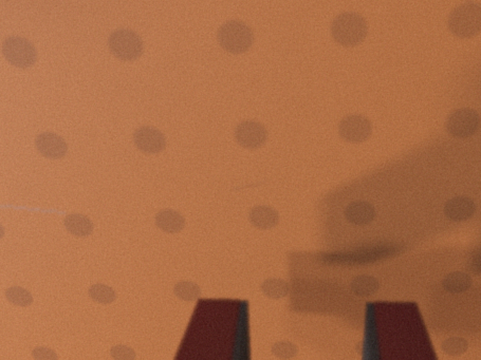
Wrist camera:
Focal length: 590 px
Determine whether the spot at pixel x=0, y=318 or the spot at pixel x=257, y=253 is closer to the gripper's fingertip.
The spot at pixel x=257, y=253.
